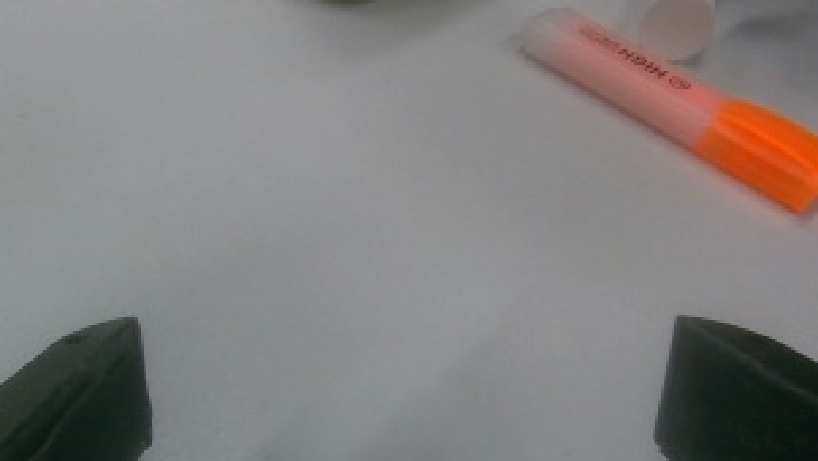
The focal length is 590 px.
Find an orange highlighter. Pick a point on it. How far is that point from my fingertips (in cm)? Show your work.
Where the fingertips would meet: pixel (394, 345), depth ≈ 11.4 cm
Orange highlighter: pixel (743, 136), depth ≈ 19.1 cm
Forward = object depth - fingertip depth = 19.1 - 11.4 = 7.7 cm
Right of the fingertips ≈ 12.1 cm
Down from the fingertips ≈ -6.3 cm
Straight-line distance = √(forward² + right² + down²) = √(7.7² + 12.1² + (-6.3)²) = 15.7 cm
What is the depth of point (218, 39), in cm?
23.4
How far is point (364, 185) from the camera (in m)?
0.188
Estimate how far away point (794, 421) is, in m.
0.069
